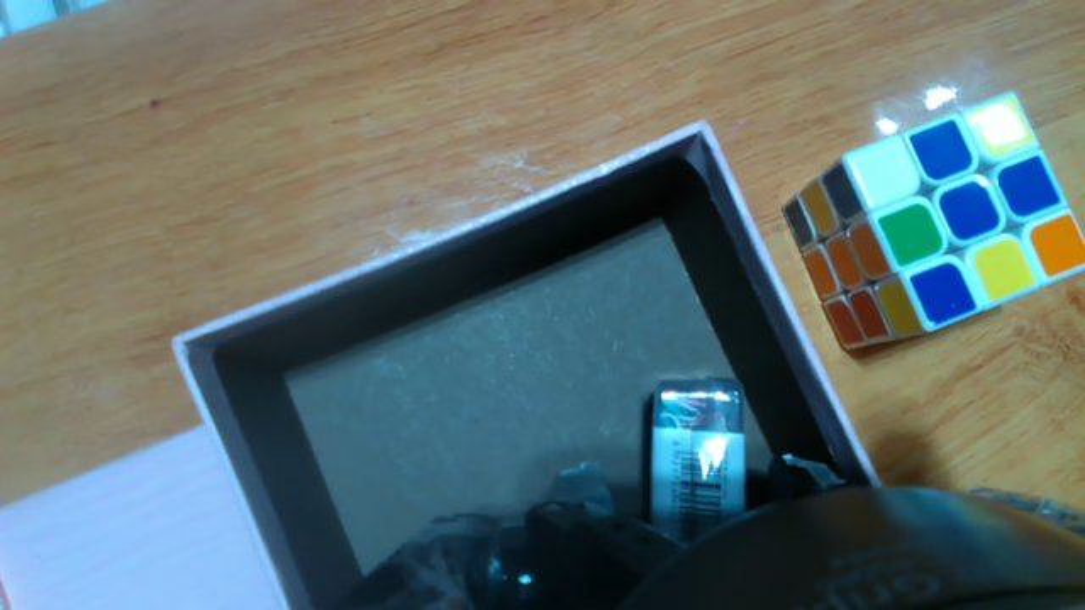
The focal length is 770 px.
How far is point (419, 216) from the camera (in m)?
0.268
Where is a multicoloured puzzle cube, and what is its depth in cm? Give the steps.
Location: (936, 229)
Edges: (897, 134), (969, 313)
Apparent size = √((969 − 897)² + (313 − 134)²) = 193 px
Physical size ≈ 5.4 cm
Depth = focal length × physical size ÷ apparent size = 770 × 5.4 ÷ 193 = 21.5 cm
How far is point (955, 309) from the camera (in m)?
0.212
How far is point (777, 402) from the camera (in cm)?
23.3
